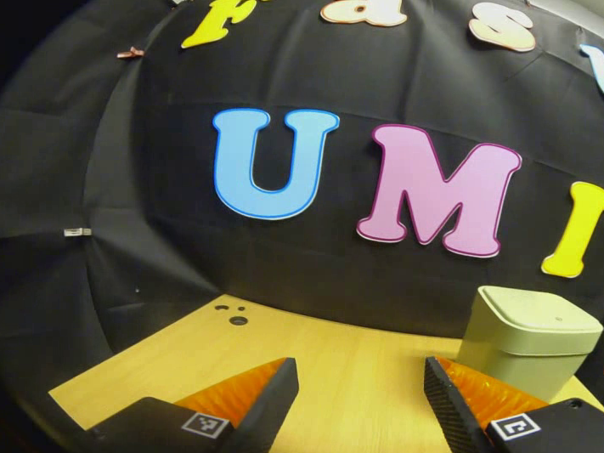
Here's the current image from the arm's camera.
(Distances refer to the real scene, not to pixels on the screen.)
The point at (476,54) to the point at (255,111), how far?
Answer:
Close to 0.594 m.
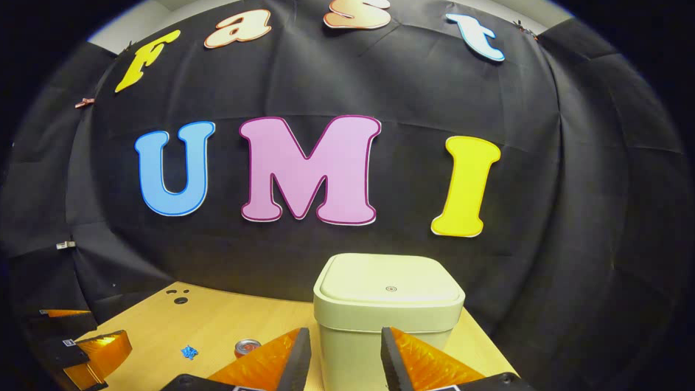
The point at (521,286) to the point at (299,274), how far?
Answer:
Close to 0.740 m.
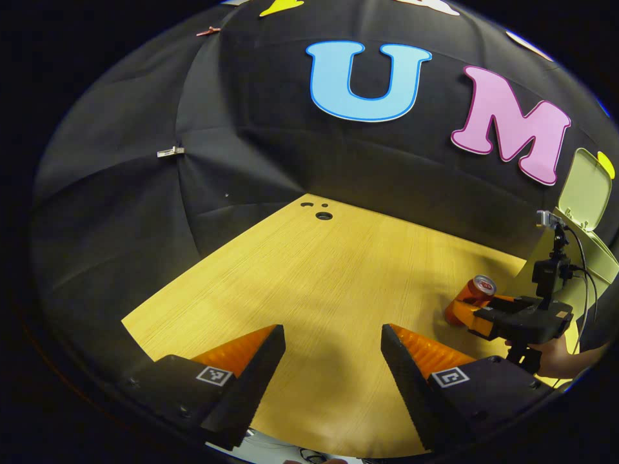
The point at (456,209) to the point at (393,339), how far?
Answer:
Close to 0.566 m.
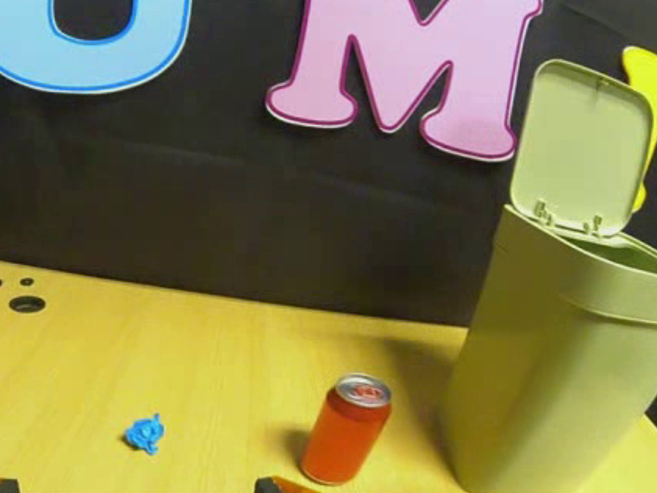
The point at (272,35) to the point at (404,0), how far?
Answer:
Close to 0.188 m.
